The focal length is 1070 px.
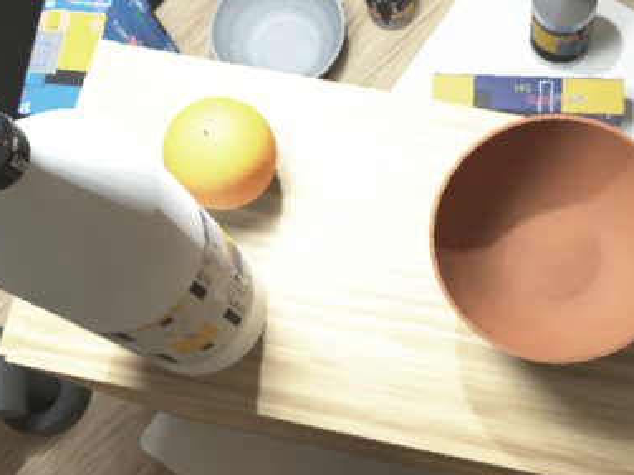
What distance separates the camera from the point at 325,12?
3.745 ft

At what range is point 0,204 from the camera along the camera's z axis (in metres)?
0.433

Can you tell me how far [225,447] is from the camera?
1.056 m

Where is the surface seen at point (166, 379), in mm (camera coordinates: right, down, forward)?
(-95, 90, 700)

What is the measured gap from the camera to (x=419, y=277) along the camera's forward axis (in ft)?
2.262

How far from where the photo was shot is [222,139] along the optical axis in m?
0.665

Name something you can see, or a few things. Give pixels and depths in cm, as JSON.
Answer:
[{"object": "box", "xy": [533, 95], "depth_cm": 105.1}]

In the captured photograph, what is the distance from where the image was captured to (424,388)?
0.670 meters

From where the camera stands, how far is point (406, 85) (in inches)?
44.26

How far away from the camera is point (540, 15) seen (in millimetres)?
1009
